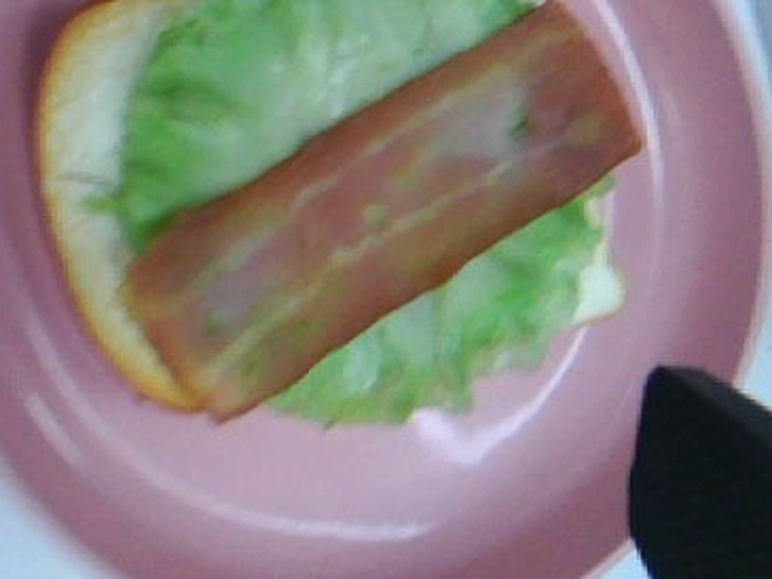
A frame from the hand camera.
### The sandwich at 333,151 sits on which side of the fingers, left or right?
right

### Euclidean distance, fingertips → the brown bacon strip at 271,273? Measure in meters.
0.098

### If the gripper moves 0.066 meters in the direction it points, is it still short of the sandwich at 333,151, or not? Return a boolean.
True

### Before approaching the lettuce at 318,24, how far must I move horizontally and vertically to be lined up? Measure in meters. Use signs: + is right and down.
+0.019, -0.023

### How far to go forward till I'm level with the lettuce at 318,24? Measure in meters.
0.120

